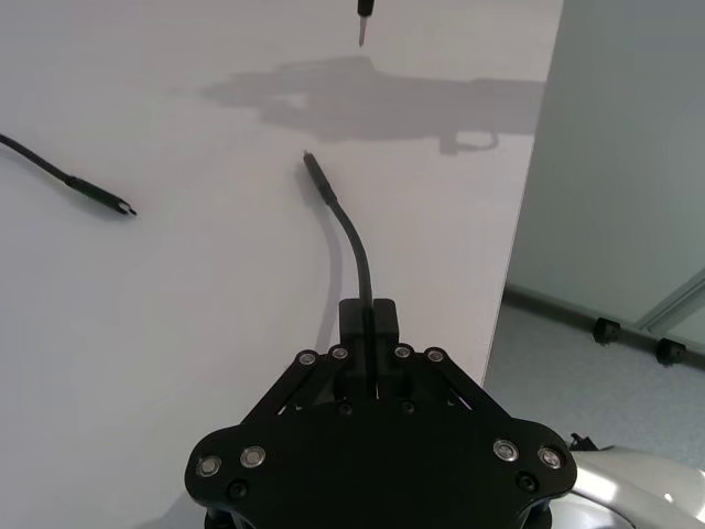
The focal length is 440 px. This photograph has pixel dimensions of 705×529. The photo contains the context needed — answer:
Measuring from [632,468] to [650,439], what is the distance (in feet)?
1.424

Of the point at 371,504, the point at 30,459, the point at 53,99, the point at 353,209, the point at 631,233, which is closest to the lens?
the point at 371,504

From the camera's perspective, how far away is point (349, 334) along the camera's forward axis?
0.521 ft

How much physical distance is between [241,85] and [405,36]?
0.134 m

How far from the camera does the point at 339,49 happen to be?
32.7 cm

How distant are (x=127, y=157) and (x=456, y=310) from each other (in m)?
0.214

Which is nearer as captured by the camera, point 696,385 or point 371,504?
point 371,504

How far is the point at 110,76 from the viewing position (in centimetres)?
31.4

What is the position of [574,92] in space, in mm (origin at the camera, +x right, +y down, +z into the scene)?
(350, -274, 674)

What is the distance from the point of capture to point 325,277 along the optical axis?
21.3 cm

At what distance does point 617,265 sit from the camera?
3.016 feet

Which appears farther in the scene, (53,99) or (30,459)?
(53,99)

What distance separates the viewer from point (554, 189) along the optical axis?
82.8 cm

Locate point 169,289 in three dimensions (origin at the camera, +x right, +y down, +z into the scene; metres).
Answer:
(-0.090, 0.011, 0.213)

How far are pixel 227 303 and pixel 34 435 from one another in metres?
0.095

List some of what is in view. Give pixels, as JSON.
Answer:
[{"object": "data cable", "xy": [353, 244]}]

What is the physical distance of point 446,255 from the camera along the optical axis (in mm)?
218

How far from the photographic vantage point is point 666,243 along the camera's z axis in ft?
2.725
